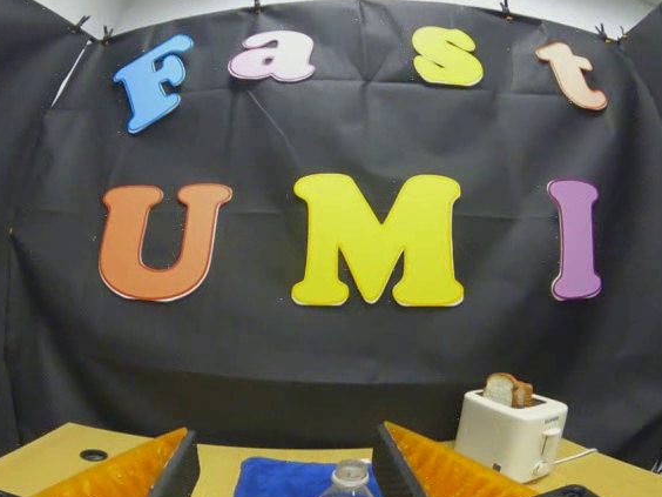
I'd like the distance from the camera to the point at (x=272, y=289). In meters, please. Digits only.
0.662
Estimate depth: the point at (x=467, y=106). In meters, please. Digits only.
0.774
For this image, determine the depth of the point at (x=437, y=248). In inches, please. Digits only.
27.3
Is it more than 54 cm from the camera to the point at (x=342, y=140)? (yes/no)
Yes.
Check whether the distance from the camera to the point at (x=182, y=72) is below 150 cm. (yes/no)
Yes.
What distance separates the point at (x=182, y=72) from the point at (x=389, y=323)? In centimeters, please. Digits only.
83.6
